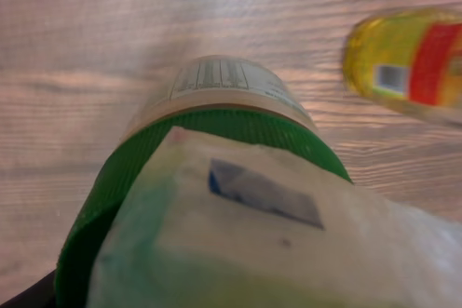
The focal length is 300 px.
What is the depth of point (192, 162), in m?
0.066
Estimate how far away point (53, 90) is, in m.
0.224
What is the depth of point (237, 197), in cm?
6.1
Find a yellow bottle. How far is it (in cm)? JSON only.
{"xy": [433, 57], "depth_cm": 15.6}
